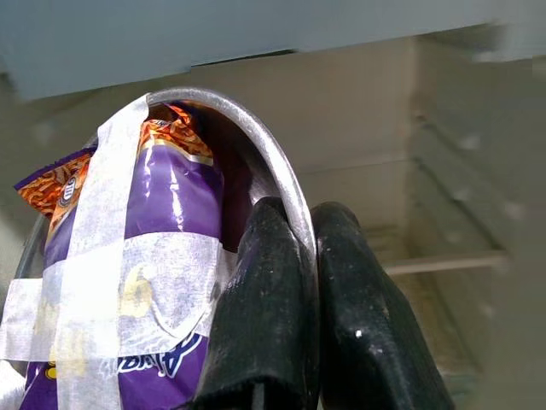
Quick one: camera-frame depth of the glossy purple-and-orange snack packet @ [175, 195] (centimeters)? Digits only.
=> 10.8
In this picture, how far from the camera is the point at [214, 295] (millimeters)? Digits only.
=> 96
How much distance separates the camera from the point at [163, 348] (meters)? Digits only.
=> 0.092
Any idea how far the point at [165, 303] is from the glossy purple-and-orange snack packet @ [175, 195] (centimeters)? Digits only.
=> 3.3
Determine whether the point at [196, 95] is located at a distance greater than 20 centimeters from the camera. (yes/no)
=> no
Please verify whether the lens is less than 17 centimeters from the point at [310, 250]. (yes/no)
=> yes
